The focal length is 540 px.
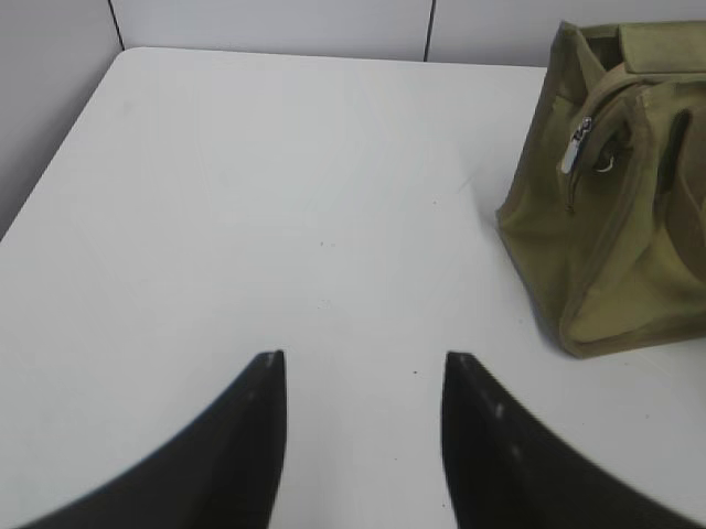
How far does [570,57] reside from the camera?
0.353 m

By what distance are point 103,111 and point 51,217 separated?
6.42 inches

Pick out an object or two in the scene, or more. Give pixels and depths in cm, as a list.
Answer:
- bag (619,231): 33.7 cm

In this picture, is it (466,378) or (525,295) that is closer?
(466,378)

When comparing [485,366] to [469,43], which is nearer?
[485,366]

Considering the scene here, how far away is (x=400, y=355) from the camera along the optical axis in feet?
1.288

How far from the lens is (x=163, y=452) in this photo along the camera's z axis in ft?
0.259

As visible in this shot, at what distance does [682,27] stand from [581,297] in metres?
0.187

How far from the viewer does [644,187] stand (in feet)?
1.050

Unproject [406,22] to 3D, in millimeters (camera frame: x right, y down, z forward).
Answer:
(66, -277, 675)

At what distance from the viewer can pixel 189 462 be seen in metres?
0.076

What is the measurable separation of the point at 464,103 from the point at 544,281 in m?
0.275

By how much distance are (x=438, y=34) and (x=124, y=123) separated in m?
0.393

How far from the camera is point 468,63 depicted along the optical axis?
28.35 inches

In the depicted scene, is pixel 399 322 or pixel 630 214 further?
pixel 399 322

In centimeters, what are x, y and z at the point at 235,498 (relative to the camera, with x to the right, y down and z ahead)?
(-1.7, 3.6, 7.8)

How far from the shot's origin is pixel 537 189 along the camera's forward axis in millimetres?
425

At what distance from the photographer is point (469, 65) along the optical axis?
2.236ft
